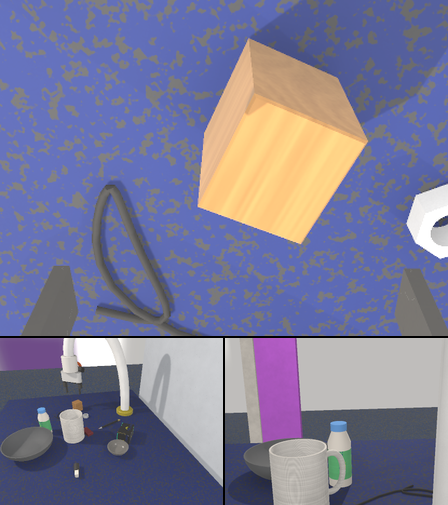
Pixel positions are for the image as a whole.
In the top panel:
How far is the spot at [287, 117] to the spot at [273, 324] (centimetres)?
around 14.6 cm
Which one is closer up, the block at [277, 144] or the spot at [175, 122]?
the block at [277, 144]
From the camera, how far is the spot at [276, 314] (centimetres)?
around 25.8 cm
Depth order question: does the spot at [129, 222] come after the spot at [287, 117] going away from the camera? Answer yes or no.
yes
